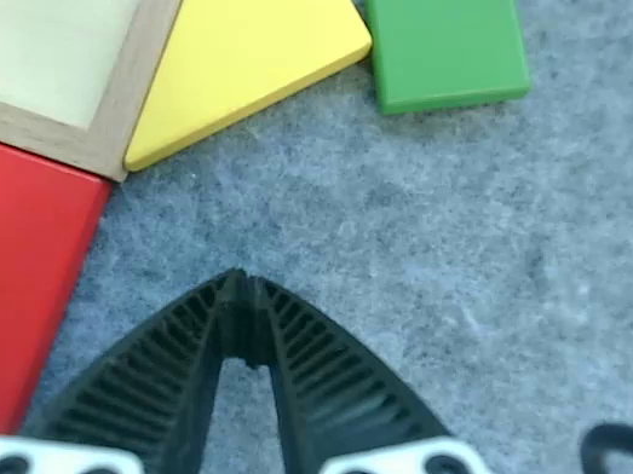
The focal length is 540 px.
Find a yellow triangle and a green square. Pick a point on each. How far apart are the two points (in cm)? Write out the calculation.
Yellow triangle: at (269, 21), depth: about 13.4 cm
Green square: at (443, 19), depth: about 13.1 cm
Difference in the image plane: about 4.2 cm
Depth difference = 13.4 - 13.1 = 0.3 cm
Total distance = sqrt(difference in the image plane^2 + depth difference^2) = sqrt(4.2^2 + 0.3^2) = 4.2 cm
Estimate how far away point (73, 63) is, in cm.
13.8
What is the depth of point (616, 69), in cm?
13.7
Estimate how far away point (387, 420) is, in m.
0.08
